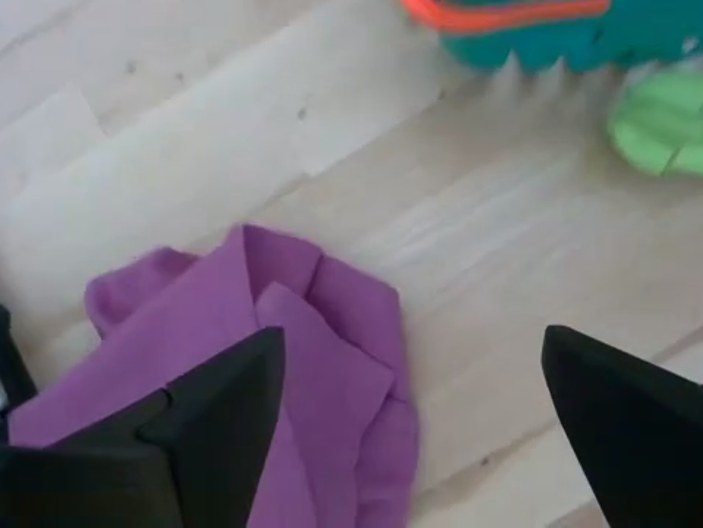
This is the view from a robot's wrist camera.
the green ball forward separation from the jaw tips along the gripper's axis = 5.6 in
fingertip distance (the purple cloth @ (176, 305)) = 5.7 in
jaw alignment to the green ball = 5.4 in to the right, 1.7 in up
